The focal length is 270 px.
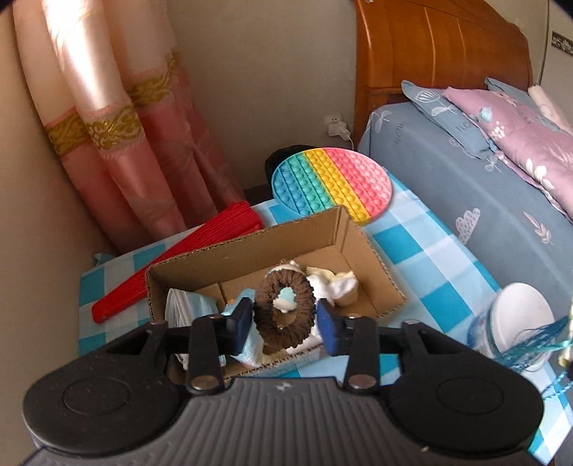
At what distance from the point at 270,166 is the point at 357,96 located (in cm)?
47.2

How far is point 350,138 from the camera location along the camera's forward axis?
1097 millimetres

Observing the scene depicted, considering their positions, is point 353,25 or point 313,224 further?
point 353,25

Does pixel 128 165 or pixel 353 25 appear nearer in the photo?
pixel 128 165

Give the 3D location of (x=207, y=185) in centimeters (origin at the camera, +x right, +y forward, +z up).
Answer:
(-20.4, 68.8, 14.9)

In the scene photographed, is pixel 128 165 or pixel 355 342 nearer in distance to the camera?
pixel 355 342

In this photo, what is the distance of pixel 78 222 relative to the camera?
1.258 ft

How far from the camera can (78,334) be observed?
10.98 inches

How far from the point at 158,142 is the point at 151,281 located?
0.290 metres

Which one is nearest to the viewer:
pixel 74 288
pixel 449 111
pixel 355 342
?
pixel 355 342

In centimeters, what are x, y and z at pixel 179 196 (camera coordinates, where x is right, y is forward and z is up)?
(-21.4, 51.7, 9.3)

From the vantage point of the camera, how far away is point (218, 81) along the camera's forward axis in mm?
808

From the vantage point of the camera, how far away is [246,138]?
1.019m

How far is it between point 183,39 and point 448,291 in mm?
970

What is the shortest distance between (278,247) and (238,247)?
0.155ft

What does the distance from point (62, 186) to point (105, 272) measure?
0.183m

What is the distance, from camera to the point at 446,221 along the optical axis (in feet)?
2.387

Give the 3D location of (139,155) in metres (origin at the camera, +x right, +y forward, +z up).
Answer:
(-0.211, 0.336, 0.126)

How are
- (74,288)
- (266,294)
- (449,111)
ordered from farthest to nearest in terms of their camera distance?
1. (449,111)
2. (74,288)
3. (266,294)

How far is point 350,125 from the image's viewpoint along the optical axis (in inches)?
45.59

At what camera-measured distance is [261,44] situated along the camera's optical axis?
29.85 inches

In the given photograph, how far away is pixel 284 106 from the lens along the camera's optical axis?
3.215ft

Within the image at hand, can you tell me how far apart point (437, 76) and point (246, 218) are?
1140mm
